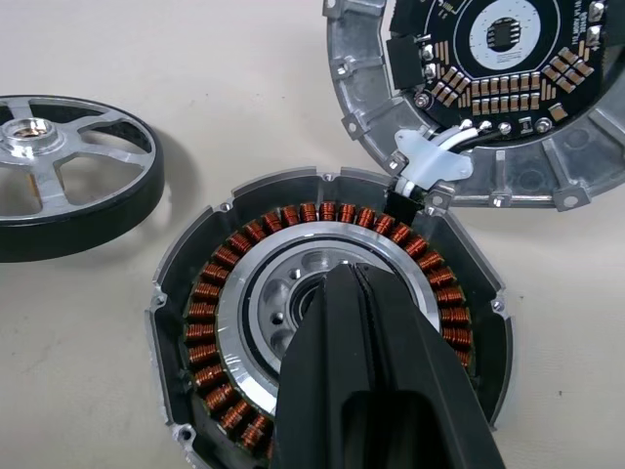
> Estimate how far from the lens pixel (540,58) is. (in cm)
9.4 cm
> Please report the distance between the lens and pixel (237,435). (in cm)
9.2 cm
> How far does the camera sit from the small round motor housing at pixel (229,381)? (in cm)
9.9 cm
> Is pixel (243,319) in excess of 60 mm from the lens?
yes
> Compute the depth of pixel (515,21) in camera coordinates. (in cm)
9.4 cm
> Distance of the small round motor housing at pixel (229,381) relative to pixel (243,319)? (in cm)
1.6 cm
